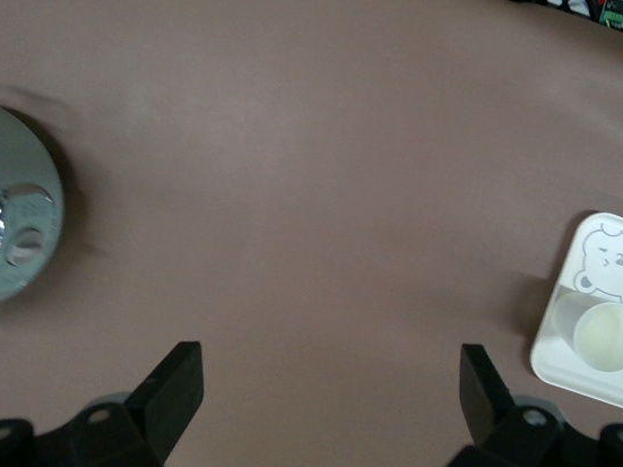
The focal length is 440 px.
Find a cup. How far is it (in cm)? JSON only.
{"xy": [605, 333], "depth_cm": 45.8}
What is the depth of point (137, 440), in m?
0.096
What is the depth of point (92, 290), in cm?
54.1
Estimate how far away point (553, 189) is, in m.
0.533
